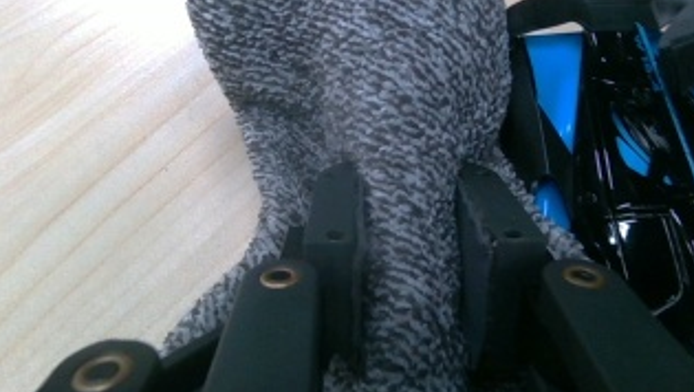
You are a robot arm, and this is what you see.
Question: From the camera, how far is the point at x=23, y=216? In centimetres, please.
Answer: 13.5

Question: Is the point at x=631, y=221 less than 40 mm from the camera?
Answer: no

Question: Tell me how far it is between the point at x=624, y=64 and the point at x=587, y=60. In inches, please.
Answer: 0.3

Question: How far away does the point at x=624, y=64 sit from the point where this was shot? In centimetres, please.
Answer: 11.2

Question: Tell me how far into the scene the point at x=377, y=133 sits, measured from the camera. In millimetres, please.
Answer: 80

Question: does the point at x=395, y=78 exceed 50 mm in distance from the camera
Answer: yes

